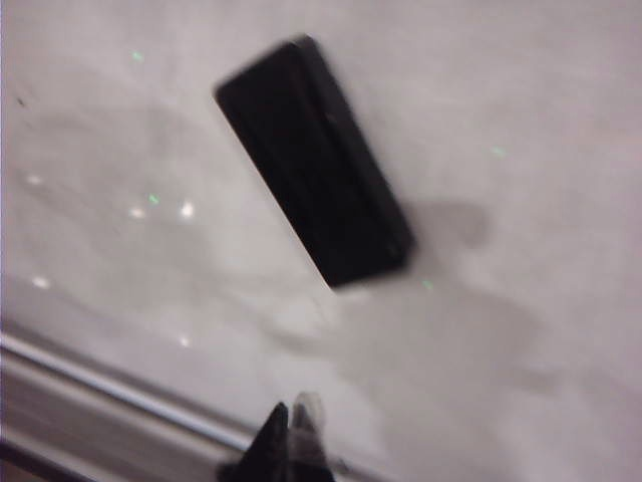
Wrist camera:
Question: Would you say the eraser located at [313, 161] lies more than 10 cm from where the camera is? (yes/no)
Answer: Yes

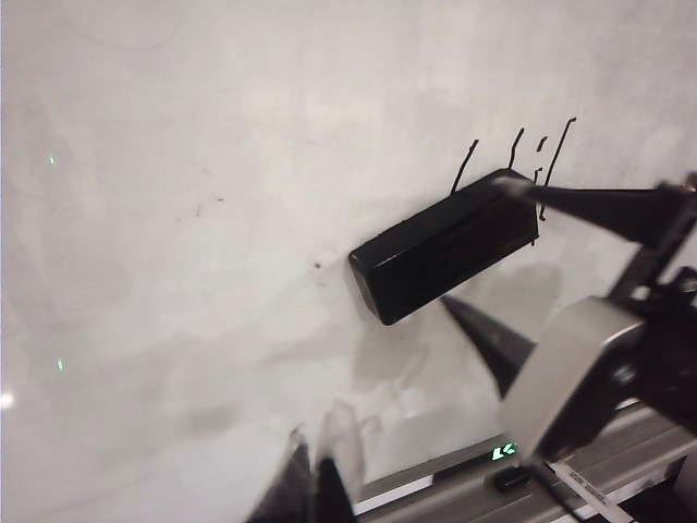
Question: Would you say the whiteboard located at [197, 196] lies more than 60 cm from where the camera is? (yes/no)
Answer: No

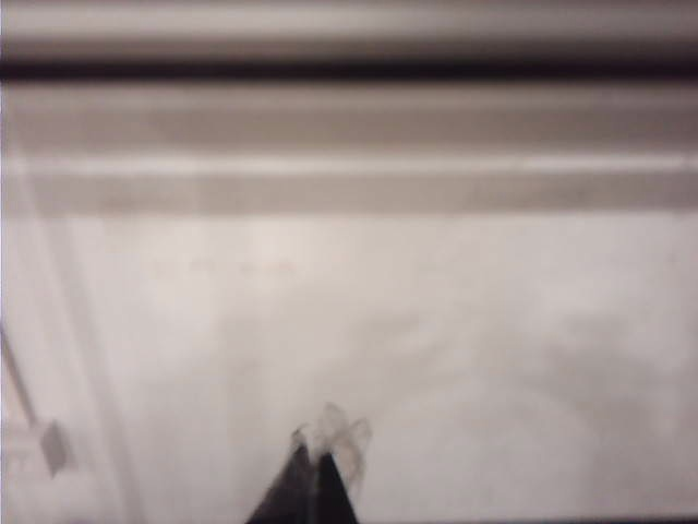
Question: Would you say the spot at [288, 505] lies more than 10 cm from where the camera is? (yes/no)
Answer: No

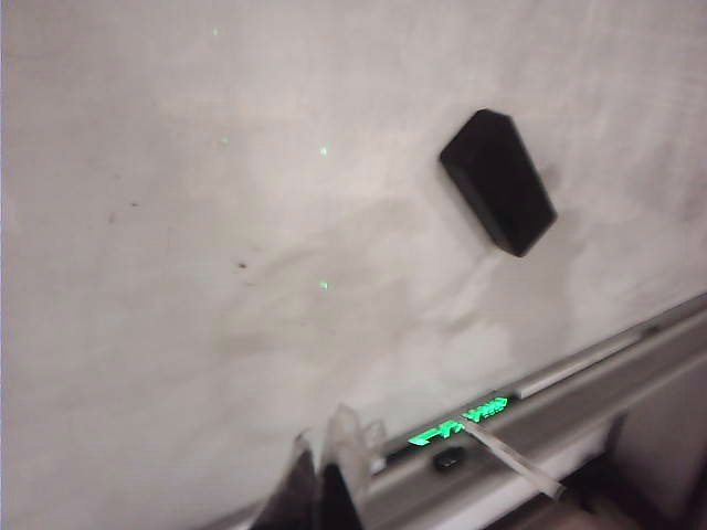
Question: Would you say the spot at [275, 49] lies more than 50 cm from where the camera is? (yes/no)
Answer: No

